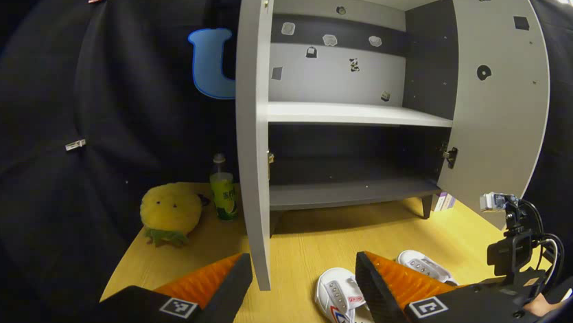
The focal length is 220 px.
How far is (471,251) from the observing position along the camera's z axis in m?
0.367

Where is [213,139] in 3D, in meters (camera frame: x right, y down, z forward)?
(-0.256, -0.086, 0.735)

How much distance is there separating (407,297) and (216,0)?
0.918 metres

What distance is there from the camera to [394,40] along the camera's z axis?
55.8 centimetres

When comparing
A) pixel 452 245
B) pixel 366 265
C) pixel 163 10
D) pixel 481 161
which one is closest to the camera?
pixel 366 265

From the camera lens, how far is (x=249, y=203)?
0.190 meters

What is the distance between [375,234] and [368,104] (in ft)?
1.464

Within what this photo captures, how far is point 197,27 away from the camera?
57.7 cm

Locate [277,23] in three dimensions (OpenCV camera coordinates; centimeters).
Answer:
(-3.6, -46.1, 52.7)

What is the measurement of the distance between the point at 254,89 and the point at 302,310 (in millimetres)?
398

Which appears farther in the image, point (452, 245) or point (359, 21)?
point (359, 21)

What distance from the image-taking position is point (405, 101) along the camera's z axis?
2.050 ft

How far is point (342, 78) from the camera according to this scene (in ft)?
2.001

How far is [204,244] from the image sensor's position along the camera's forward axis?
46.6cm

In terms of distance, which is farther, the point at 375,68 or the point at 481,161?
the point at 375,68

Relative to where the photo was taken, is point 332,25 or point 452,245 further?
point 332,25

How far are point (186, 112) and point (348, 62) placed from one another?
570 millimetres

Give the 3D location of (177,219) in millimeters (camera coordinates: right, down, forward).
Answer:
(-273, 165, 481)

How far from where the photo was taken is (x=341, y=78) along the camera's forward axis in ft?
1.999

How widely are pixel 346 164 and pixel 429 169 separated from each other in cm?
24.9

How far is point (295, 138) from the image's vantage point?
2.173 ft

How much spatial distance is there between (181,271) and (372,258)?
423 mm

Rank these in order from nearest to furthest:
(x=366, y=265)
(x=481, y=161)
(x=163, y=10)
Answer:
(x=366, y=265), (x=481, y=161), (x=163, y=10)
